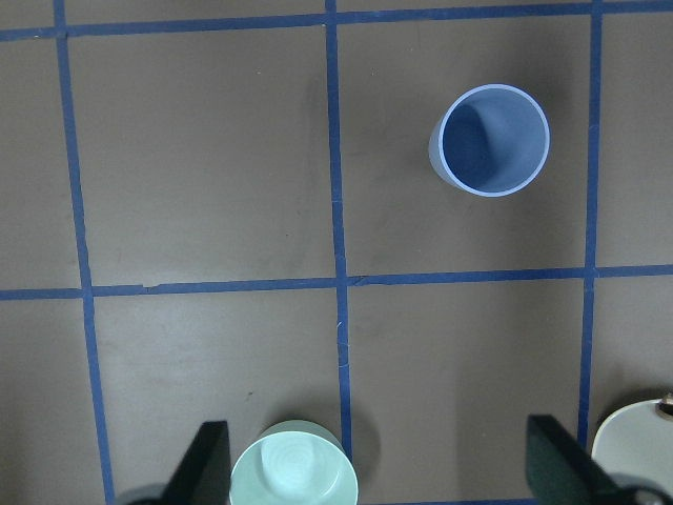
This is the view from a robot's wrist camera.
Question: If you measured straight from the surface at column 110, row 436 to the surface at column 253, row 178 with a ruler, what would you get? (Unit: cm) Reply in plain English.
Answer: Estimated: 29.7 cm.

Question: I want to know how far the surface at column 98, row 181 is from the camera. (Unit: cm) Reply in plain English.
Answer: Estimated at 45.3 cm.

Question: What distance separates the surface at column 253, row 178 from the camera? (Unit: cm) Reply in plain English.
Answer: About 45.1 cm.

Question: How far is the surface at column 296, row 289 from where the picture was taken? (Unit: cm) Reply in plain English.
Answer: Its depth is about 46.7 cm.

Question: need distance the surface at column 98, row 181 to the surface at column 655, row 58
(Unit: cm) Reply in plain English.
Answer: Roughly 51.7 cm.

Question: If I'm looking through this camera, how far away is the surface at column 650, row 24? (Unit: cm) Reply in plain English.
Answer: Roughly 42.9 cm from the viewpoint.

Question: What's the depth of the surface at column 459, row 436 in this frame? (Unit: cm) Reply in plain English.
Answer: The surface at column 459, row 436 sits about 48.8 cm away.

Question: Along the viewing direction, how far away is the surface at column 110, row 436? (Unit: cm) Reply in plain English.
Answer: It's roughly 49.1 cm from the lens.

